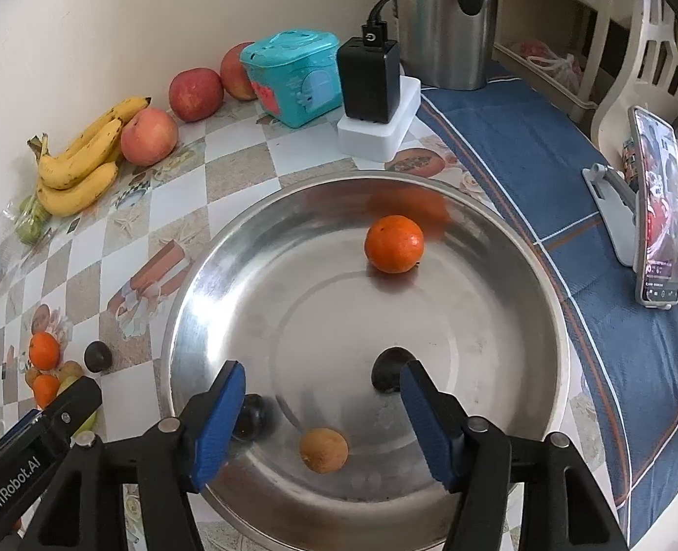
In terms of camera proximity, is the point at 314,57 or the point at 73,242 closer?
the point at 314,57

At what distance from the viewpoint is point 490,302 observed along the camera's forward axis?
0.564 feet

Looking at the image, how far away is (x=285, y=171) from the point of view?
247mm

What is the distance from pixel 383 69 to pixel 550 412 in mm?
232

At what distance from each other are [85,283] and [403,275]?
302 mm

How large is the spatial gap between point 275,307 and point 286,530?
137mm

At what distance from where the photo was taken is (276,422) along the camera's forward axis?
0.16m

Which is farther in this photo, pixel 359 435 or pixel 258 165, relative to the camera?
pixel 258 165

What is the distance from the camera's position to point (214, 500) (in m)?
0.11

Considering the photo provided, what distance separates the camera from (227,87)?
29.8cm

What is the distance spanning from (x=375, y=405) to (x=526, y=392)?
8.9cm

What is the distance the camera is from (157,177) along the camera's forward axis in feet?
0.90

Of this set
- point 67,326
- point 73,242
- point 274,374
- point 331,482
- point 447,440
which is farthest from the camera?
point 73,242

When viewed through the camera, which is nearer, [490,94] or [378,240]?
[378,240]

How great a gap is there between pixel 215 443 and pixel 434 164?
24.5 centimetres

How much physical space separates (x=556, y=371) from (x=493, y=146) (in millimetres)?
209

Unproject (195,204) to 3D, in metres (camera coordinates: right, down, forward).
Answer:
(-0.127, -0.065, 0.243)

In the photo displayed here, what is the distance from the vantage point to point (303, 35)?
8.43 inches

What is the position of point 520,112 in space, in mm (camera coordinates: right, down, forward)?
(213, -190, 263)

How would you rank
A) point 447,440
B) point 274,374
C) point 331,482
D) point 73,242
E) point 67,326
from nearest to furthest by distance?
point 447,440 → point 331,482 → point 274,374 → point 67,326 → point 73,242

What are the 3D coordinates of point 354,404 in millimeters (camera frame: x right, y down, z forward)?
(10, 74, 161)

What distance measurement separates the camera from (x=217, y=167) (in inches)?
10.33

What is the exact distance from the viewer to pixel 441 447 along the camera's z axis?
0.07 meters
